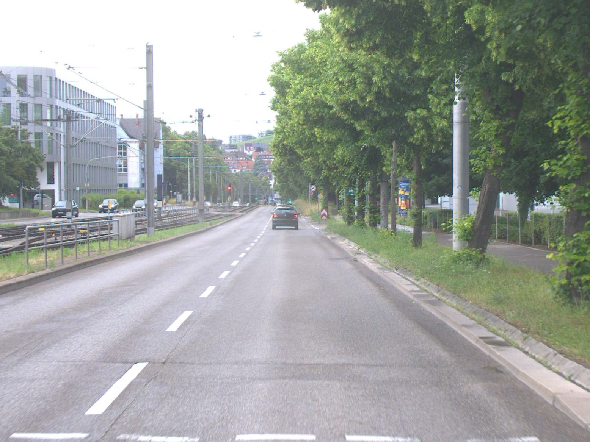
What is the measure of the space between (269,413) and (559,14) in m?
8.73

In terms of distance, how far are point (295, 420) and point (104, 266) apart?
21689 mm

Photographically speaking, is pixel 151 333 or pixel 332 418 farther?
pixel 151 333

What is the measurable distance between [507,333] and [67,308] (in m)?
7.00

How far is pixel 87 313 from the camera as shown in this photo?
17772 millimetres

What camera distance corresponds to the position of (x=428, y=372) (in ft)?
39.3

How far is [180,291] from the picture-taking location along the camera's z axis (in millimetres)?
22338

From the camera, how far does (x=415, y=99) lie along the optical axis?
123 feet

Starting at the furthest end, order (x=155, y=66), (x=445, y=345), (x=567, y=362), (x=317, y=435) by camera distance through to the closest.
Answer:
1. (x=155, y=66)
2. (x=445, y=345)
3. (x=567, y=362)
4. (x=317, y=435)

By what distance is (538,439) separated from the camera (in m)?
8.48

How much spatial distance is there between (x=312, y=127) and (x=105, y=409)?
55.9 m

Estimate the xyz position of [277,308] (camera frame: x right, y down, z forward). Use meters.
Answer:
(-0.25, 1.27, 18.86)

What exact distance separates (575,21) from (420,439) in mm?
8517

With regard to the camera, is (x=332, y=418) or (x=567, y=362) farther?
(x=567, y=362)

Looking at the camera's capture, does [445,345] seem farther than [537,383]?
Yes

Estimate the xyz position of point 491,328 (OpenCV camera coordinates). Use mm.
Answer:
(2273, 1244, 15050)

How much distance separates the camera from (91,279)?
84.0ft

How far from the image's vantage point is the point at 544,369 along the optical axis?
11.6 meters

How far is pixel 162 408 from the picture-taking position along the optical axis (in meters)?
9.65

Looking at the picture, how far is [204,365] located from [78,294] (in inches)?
356

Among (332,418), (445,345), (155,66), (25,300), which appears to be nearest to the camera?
(332,418)

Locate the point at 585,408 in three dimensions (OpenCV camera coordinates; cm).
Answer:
(211, 136, 945)

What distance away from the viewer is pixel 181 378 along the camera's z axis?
11.1 meters
